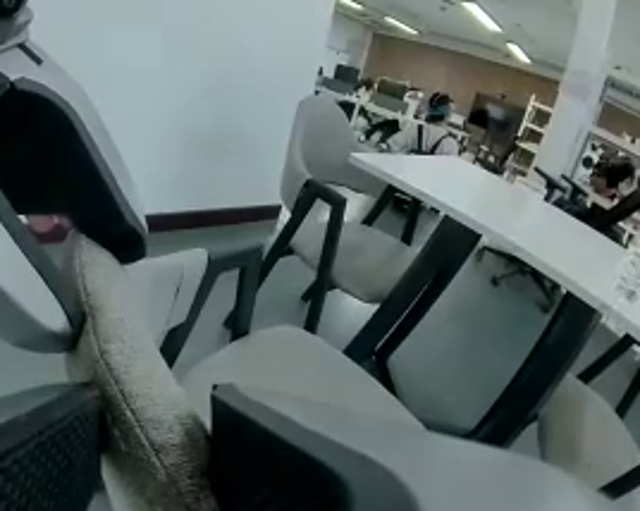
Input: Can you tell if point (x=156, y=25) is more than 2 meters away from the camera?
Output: No.
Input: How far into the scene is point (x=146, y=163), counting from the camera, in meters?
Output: Point (x=146, y=163) sits about 1.335 meters away.
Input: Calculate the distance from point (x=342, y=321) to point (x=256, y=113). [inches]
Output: My estimate is 39.6 inches.
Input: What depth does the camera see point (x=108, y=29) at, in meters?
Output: Maybe 0.927 meters.
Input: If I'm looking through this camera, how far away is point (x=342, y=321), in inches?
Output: Maybe 61.8 inches.
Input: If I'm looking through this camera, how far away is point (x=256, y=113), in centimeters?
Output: Approximately 163.4 centimeters.
